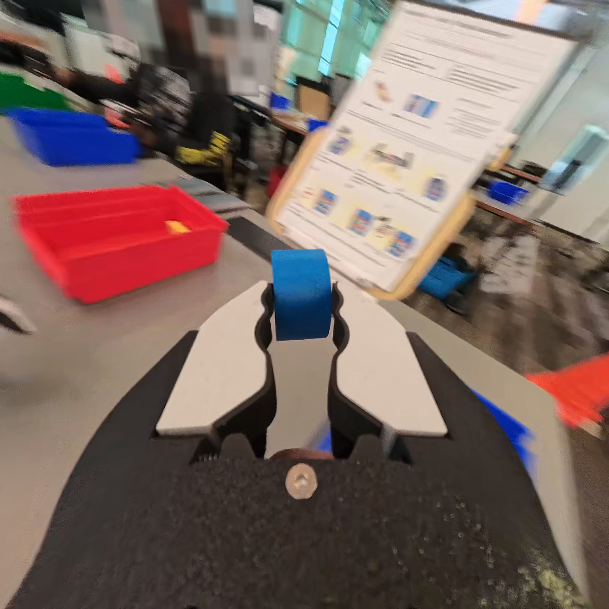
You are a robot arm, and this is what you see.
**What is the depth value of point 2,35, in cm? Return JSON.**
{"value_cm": 117.0}

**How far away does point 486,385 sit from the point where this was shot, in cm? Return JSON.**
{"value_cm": 53.8}

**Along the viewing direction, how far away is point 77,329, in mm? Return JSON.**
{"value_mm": 401}

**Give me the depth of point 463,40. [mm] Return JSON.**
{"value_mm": 421}

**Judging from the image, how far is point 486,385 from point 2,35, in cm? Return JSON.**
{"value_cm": 234.4}

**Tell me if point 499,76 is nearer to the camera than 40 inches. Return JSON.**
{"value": true}

